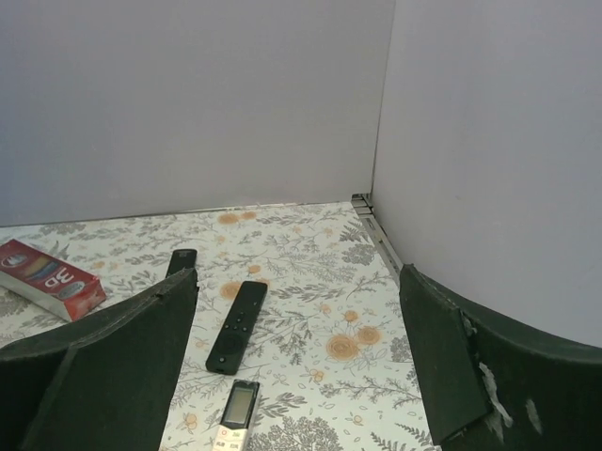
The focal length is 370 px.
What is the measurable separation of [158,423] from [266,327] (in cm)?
38.6

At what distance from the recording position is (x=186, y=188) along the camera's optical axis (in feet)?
2.398

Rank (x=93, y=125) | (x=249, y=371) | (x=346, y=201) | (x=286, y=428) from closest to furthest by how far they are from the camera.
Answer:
(x=286, y=428)
(x=249, y=371)
(x=93, y=125)
(x=346, y=201)

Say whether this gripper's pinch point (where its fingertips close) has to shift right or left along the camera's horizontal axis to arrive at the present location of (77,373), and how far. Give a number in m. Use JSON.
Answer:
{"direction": "left", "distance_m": 0.041}

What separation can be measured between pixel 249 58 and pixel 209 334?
0.451 meters

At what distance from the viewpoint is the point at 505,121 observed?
37.6 cm

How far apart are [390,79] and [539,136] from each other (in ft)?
1.225

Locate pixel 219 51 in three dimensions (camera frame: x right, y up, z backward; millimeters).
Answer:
(-135, 296, -608)

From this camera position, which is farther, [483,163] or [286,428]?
[483,163]

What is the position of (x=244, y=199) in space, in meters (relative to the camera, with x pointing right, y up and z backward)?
(-0.119, 0.062, -0.767)

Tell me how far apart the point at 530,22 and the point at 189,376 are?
504mm

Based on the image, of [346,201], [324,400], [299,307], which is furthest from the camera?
[346,201]

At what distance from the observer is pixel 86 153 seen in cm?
65.9

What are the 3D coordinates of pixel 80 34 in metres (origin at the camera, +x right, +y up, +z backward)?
(-0.339, 0.300, -0.561)

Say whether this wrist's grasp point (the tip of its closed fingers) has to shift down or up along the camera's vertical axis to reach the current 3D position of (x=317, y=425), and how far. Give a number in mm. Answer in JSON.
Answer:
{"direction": "down", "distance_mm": 184}

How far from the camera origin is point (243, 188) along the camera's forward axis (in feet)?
2.471

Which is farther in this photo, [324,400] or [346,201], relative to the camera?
[346,201]

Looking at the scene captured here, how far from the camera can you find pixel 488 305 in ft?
1.389

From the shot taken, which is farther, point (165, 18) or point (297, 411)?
point (165, 18)

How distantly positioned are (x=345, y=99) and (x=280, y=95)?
122 millimetres

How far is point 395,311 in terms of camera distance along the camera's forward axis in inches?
20.37

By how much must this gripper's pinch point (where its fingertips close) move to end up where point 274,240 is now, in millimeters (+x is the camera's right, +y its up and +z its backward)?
(-47, 1, -507)

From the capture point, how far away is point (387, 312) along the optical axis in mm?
516

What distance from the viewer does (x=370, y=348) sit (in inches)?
18.29

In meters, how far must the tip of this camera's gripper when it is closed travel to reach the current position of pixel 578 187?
0.277

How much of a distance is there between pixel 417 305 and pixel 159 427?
9.1cm

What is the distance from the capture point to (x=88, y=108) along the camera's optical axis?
0.619m
